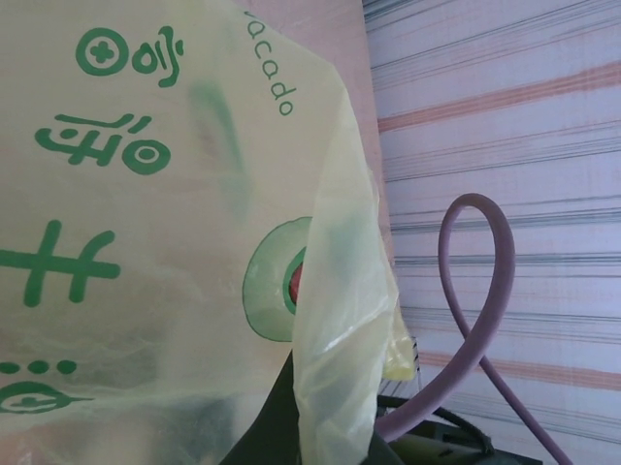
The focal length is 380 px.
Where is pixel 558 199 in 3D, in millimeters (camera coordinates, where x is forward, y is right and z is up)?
(655, 440, 54)

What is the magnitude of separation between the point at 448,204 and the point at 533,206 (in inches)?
5.79

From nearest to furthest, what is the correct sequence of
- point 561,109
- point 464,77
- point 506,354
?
point 561,109 < point 464,77 < point 506,354

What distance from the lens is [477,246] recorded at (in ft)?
2.429

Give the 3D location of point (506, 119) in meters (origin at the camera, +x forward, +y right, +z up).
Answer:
(0.672, 0.357, 0.198)

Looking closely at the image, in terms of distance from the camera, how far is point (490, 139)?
27.24 inches

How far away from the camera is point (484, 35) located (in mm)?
662

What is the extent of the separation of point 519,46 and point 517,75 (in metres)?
0.047

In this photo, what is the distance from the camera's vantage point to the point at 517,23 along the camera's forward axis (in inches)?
24.93

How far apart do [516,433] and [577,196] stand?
1.650 feet

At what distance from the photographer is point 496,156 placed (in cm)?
69.3

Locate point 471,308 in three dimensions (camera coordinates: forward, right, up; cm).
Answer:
(77.5, 33.8, -16.2)

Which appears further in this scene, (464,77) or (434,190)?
(434,190)

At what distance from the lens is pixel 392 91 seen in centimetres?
76.8

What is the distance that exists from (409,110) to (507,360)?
1.785ft

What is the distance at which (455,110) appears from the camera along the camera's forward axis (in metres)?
0.713

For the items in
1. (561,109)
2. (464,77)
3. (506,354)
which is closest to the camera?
(561,109)

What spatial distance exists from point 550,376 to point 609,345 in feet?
0.393

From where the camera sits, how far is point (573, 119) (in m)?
0.621

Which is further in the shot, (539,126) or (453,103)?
(453,103)

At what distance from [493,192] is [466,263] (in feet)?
0.492

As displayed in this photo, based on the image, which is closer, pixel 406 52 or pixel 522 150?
pixel 522 150

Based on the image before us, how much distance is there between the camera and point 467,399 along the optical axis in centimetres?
82.3
